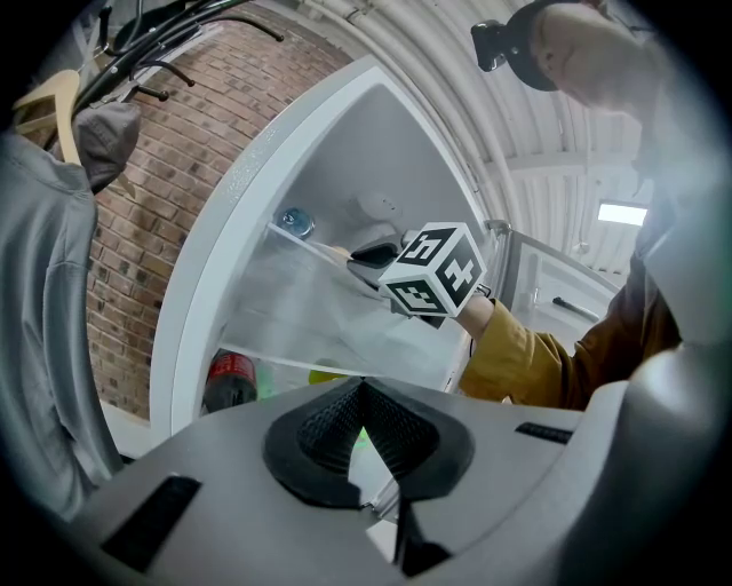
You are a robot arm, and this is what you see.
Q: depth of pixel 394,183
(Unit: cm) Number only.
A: 33.6
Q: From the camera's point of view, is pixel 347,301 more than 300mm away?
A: Yes.
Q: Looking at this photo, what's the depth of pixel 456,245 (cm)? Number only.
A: 13.6
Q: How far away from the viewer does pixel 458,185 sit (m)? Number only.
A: 0.275
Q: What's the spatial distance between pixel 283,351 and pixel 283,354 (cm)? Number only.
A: 0.8
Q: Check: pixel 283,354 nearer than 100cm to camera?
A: Yes.
